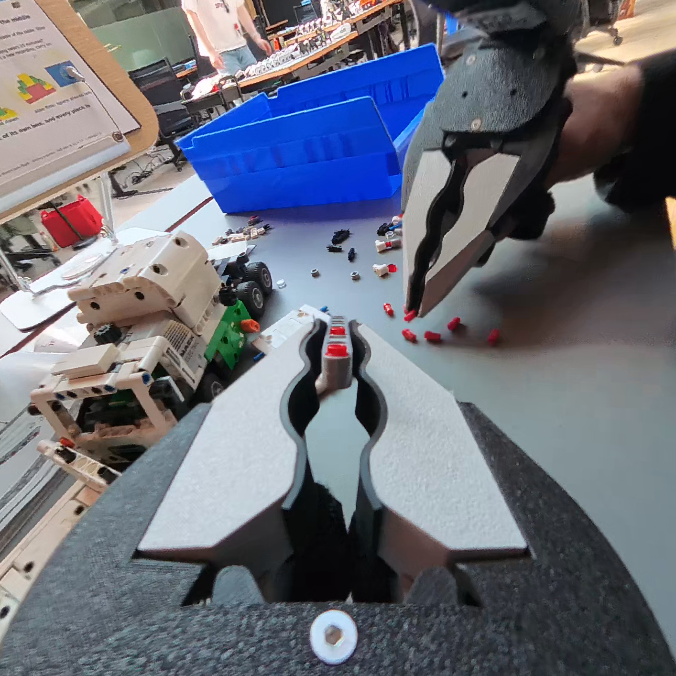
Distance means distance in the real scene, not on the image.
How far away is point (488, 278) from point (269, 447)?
0.250m

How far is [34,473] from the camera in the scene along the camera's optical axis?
25.9 cm

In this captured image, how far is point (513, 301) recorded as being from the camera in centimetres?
26.1

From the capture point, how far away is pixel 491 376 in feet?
0.714

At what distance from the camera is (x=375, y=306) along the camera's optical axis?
0.302 metres

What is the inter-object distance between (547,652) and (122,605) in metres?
0.059

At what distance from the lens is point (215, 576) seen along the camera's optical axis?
5.9 cm

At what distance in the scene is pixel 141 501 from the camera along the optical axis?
2.74 inches

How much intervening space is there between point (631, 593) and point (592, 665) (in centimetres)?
1.5

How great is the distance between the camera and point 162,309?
229 millimetres

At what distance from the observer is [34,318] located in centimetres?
47.6

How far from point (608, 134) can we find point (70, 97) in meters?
0.539

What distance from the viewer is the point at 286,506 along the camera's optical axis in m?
0.068

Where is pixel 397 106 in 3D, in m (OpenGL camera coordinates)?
(0.084, 0.319, -0.570)

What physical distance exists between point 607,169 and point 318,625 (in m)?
0.339

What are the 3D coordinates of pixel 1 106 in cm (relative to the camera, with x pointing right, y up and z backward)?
(-35.2, 23.9, -42.9)

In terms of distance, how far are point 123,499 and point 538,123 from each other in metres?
0.253

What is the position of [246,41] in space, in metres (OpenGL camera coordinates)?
(-0.812, 2.614, -3.691)
